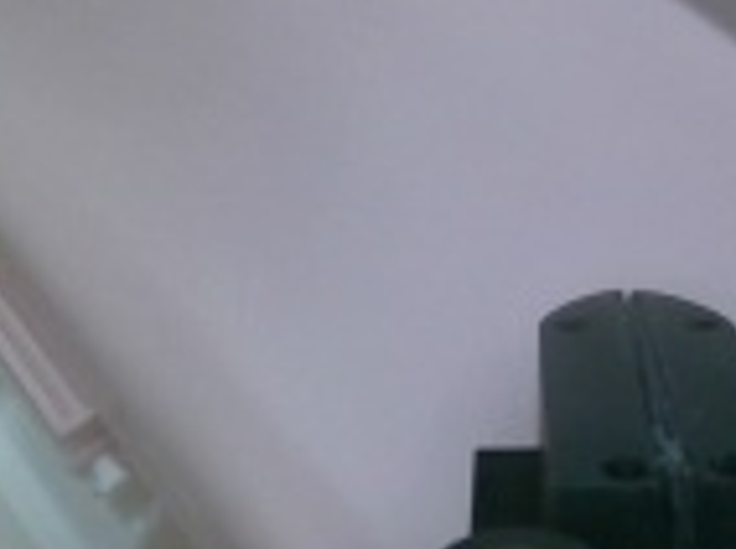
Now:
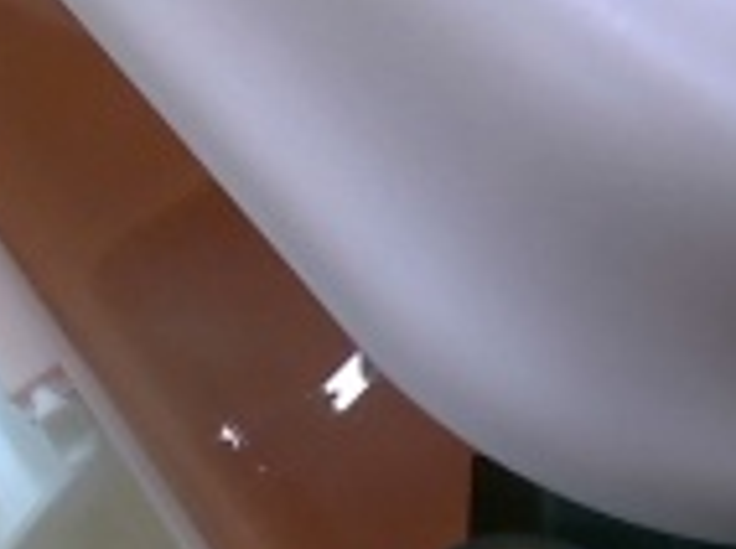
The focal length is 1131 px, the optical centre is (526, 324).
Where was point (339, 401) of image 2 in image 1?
hidden
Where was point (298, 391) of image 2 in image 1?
hidden
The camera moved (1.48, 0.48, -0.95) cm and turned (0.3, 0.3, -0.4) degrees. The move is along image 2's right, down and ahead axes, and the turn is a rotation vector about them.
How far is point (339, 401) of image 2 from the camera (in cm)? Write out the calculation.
In image 1: hidden, so can't triangulate
Depth by eye ≈ 28.6 cm
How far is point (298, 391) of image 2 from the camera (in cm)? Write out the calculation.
In image 1: hidden, so can't triangulate
Depth by eye ≈ 28.8 cm
